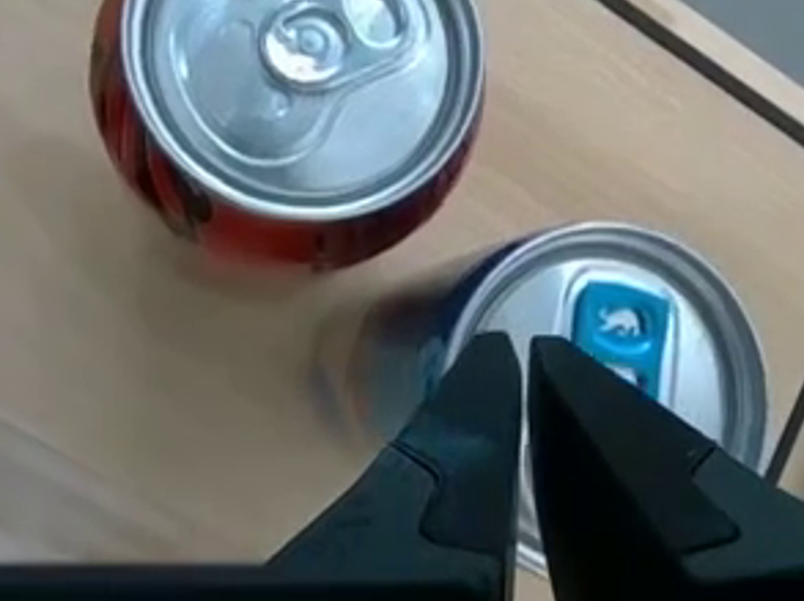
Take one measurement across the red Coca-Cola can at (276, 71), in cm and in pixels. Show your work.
Real span ≈ 6.0 cm
Edge pixels: (91, 71), (481, 71)
Span in pixels = 481 − 91 = 390 px
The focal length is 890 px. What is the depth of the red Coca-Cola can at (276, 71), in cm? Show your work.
Distance from the camera = focal length × real span ÷ span in pixels = 890 × 6.0 ÷ 390 = 13.7 cm
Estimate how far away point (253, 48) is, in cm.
13.3
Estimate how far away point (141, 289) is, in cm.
24.0
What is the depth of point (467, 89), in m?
0.141
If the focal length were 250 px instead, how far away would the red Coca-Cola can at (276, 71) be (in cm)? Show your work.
Distance from the camera = focal length × real span ÷ span in pixels = 250 × 6.0 ÷ 390 = 3.8 cm
